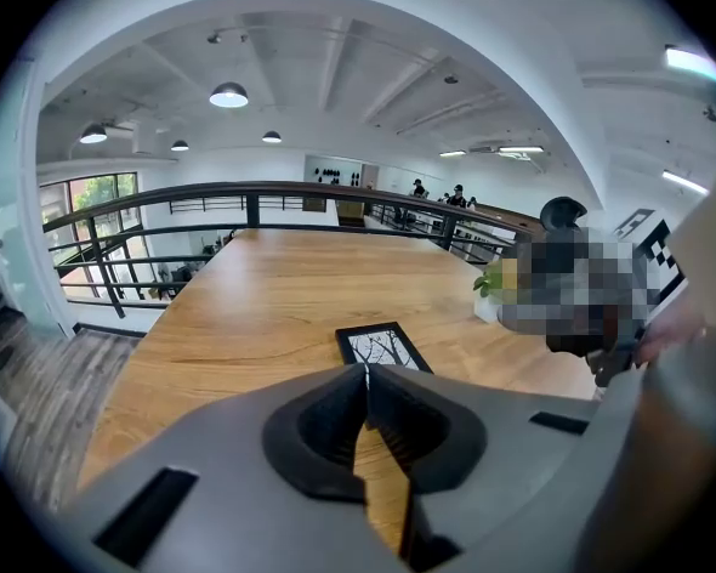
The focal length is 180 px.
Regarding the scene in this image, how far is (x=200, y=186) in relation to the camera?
0.678m

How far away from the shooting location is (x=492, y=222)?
3.973 ft

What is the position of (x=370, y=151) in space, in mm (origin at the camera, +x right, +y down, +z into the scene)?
(369, -4097, 4729)

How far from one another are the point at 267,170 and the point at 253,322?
19.116 feet

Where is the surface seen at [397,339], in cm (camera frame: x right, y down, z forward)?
(6.3, 8.6, 28.8)

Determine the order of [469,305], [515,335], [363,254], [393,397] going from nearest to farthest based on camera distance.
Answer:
[393,397]
[515,335]
[469,305]
[363,254]

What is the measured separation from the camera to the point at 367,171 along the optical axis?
5117mm

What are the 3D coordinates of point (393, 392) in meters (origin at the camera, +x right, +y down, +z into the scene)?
(0.017, 0.053, 0.083)

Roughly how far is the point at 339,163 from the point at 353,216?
178.0 centimetres

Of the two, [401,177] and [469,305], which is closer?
[469,305]

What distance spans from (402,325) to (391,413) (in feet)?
0.836

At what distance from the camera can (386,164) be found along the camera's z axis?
4.981 m

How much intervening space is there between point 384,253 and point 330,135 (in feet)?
18.061

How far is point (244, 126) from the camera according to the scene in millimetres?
3335

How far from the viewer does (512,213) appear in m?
3.746

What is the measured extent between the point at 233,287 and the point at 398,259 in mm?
519

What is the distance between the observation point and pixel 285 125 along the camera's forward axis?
3.689 m

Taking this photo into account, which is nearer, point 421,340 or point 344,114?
point 421,340

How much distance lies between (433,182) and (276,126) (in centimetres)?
509.2

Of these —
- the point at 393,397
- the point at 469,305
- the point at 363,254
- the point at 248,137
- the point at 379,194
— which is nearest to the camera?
the point at 393,397

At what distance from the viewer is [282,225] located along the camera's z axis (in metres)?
0.907

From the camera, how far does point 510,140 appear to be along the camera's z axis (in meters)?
2.795

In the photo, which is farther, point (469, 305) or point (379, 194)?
point (379, 194)
